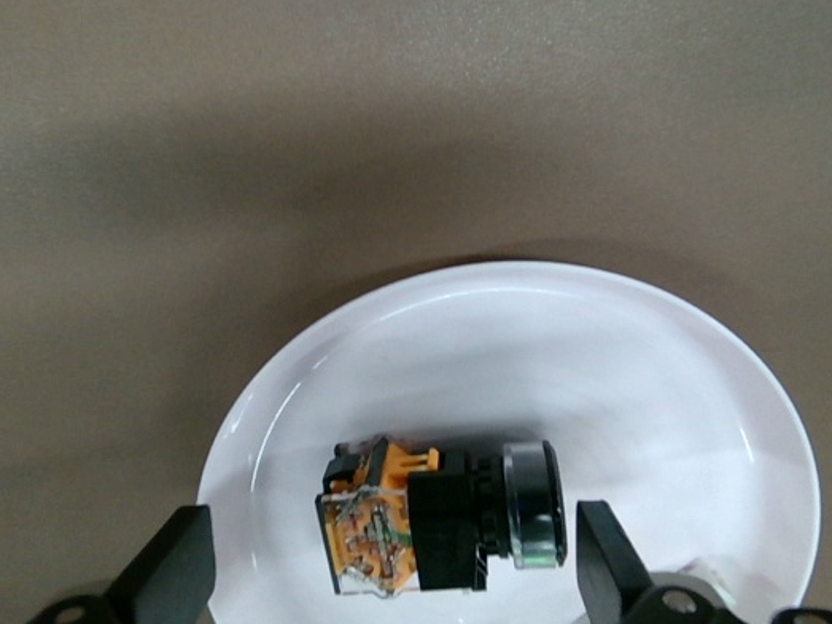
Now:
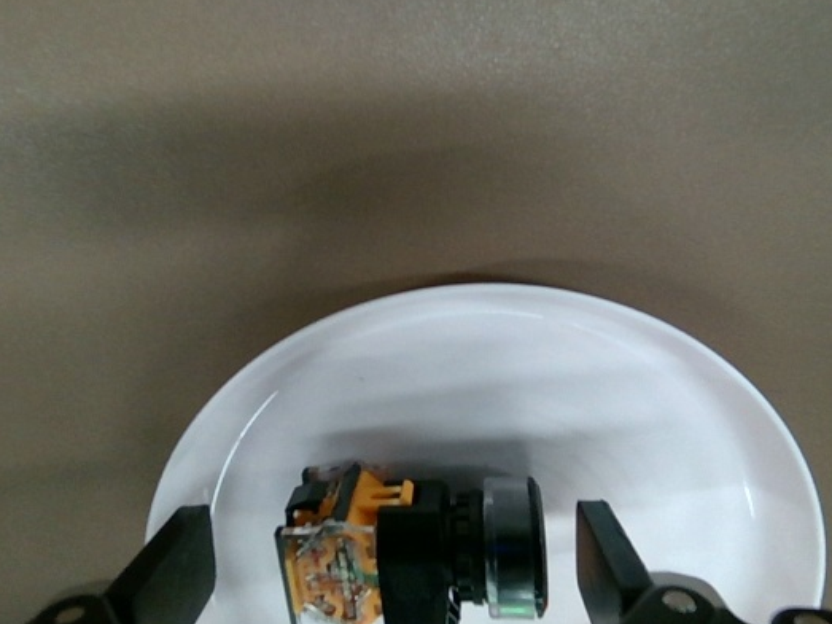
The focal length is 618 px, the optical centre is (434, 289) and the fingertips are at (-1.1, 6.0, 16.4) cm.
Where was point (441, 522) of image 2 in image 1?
[466, 484]
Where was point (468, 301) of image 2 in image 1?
[481, 280]
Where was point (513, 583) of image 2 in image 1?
[535, 535]
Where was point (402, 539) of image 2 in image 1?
[431, 502]
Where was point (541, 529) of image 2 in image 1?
[558, 487]
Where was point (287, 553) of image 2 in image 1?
[327, 518]
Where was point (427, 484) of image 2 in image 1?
[450, 452]
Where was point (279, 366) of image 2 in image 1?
[307, 352]
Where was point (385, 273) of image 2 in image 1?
[403, 258]
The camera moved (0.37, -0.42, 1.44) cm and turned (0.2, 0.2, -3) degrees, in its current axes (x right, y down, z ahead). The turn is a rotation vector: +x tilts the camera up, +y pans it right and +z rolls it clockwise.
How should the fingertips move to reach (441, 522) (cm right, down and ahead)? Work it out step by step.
Match in image 1: (466, 484)
Lens distortion: small
Without the rotation = (466, 484) rotated by (-0.2, -0.2, 3) degrees = (454, 488)
Shift in y = 488 - 522 = -34 px
Pixels from centre = 488 - 289 = 199 px
Depth = (focal length * move down - pixels from centre * move ahead) / shift = (618 * (-0.42) - 199 * 1.44) / (-34) = (-259.56 - 286.56) / (-34) = -546.12 / (-34) = 16.1 cm
Right of the camera = (x - centre x) * depth / focal length = (441 - 434) * 16.1 / 618 = 0.2 cm
Down from the camera = (y - centre y) * depth / focal length = (522 - 289) * 16.1 / 618 = 6.1 cm
Offset = (right, down, depth) - fingertips = (0.2, 6.1, 16.1) - (-1.1, 6.0, 16.4) = (1.3, 0.1, -0.3) cm
Between the fingers? yes
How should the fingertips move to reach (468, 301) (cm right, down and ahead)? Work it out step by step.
Match in image 1: (481, 280)
Lens distortion: small
Without the rotation = (481, 280) rotated by (-0.2, -0.2, 3) degrees = (479, 285)
Shift in y = 285 - 301 = -16 px
Pixels from centre = 285 - 289 = -4 px
Depth = (focal length * move down - pixels from centre * move ahead) / shift = (618 * (-0.42) - (-4) * 1.44) / (-16) = (-259.56 - (-5.76)) / (-16) = -253.8 / (-16) = 15.9 cm
Right of the camera = (x - centre x) * depth / focal length = (468 - 434) * 15.9 / 618 = 0.9 cm
Down from the camera = (y - centre y) * depth / focal length = (301 - 289) * 15.9 / 618 = 0.3 cm
Offset = (right, down, depth) - fingertips = (0.9, 0.3, 15.9) - (-1.1, 6.0, 16.4) = (2.0, -5.7, -0.5) cm
Between the fingers? no
